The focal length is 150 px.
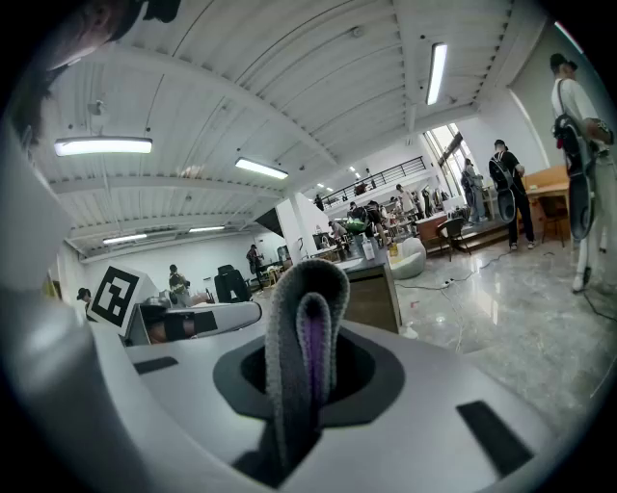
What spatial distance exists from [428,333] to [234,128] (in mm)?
3272

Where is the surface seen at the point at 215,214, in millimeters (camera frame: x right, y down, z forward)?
(-3146, -1080, 4178)

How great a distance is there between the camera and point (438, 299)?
1269mm

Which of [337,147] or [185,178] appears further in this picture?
[337,147]

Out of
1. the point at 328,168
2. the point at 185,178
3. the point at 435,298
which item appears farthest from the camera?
the point at 328,168

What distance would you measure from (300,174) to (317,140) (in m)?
1.30

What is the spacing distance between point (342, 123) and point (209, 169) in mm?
2615

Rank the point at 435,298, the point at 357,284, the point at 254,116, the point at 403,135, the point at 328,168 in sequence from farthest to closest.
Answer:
the point at 328,168, the point at 403,135, the point at 254,116, the point at 435,298, the point at 357,284

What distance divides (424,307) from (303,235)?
3.50m

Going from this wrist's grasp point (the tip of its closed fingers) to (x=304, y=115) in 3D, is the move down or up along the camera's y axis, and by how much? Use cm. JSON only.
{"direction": "up", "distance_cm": 210.2}

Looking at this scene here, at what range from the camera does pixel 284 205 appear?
16.459 feet

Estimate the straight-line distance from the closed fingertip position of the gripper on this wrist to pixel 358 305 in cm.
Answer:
95.3

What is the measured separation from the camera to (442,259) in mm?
2172

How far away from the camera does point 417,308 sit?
1320 mm

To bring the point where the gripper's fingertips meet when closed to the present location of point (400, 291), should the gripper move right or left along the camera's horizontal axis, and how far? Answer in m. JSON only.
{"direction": "right", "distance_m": 1.275}

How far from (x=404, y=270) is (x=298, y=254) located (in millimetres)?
3592

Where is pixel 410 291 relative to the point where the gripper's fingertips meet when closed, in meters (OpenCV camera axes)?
(1.352, 0.551, 1.629)

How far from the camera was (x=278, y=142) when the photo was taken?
223.3 cm

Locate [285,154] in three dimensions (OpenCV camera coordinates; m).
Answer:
(-0.542, -1.918, 2.684)

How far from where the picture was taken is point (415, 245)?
7.152 ft

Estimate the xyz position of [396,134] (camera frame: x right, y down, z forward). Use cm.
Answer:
(191.6, -256.8, 253.1)

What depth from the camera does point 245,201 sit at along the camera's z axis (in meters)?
4.19

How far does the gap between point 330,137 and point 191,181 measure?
2865 millimetres

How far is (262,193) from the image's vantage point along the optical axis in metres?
3.79

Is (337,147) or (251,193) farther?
(251,193)

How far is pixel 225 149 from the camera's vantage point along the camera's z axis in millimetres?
1925

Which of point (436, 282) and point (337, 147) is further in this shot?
point (337, 147)
